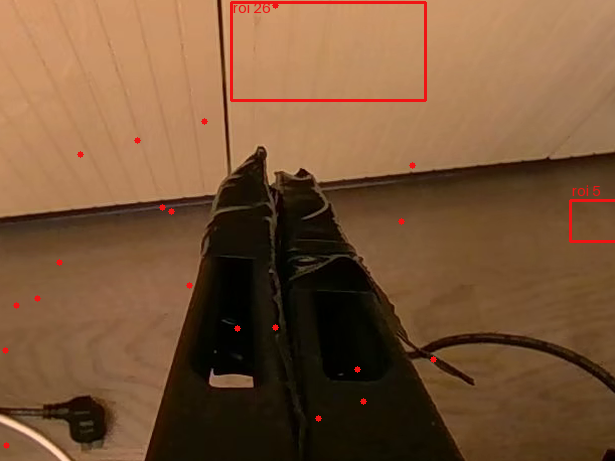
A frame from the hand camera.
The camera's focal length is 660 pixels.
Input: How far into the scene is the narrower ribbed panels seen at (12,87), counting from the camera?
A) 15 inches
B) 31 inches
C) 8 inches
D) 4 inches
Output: A)
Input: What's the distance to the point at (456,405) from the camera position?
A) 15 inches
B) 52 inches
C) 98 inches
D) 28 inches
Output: D)
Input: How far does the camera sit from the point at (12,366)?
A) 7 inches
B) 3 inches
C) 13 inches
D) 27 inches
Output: D)
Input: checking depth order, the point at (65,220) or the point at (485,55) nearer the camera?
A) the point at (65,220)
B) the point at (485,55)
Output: B)
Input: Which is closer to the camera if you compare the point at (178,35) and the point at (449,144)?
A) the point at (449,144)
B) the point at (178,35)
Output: B)
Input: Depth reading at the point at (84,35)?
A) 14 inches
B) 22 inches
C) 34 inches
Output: A)
